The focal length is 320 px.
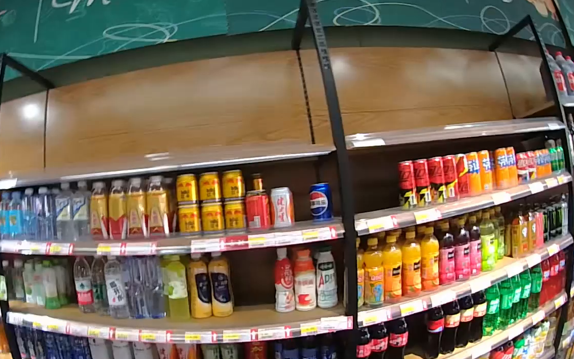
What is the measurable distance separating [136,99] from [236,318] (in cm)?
97.0

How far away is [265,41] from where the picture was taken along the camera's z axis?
1262 millimetres

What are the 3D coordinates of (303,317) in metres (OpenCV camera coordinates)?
(0.065, 0.404, 0.865)

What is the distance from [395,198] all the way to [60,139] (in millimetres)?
1364

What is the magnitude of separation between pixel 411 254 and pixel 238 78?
971 millimetres

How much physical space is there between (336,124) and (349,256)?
36.5cm

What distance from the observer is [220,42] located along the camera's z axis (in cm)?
122.0

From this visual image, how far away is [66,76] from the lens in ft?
3.707

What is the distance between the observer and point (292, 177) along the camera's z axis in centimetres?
108.5

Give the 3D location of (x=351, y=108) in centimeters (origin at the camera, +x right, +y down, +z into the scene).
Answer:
(28.2, -29.2, 129.4)

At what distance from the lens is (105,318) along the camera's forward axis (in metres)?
0.847

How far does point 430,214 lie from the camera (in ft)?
2.895

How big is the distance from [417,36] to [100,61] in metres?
1.545

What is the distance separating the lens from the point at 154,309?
895mm

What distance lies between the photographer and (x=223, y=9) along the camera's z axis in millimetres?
1115

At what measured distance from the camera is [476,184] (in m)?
0.926

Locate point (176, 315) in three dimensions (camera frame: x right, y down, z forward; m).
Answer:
(-0.331, 0.442, 0.893)
